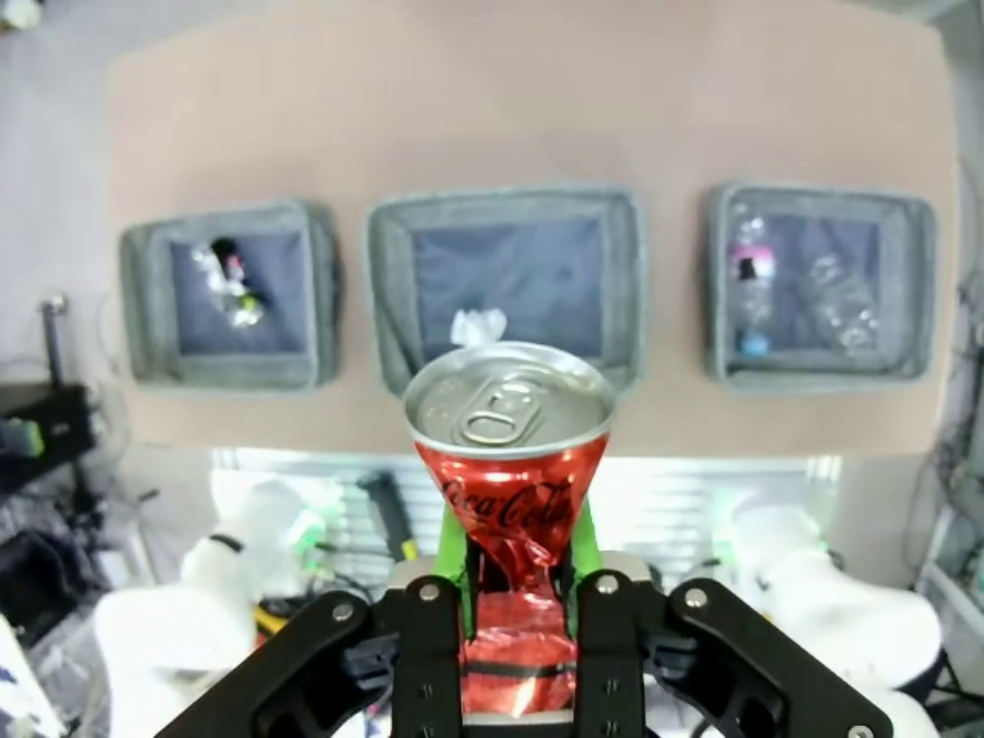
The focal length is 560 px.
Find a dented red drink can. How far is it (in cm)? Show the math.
Location: (511, 418)
Endpoints: (408, 420), (586, 489)
Span in the image = sqrt((586 - 408)**2 + (489 - 420)**2) = 191 px
True span ~ 4.0 cm
Depth = focal length * true span / span in the image = 560 * 4.0 / 191 = 11.7 cm
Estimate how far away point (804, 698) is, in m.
0.071
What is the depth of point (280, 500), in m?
0.872
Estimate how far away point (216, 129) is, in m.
0.629
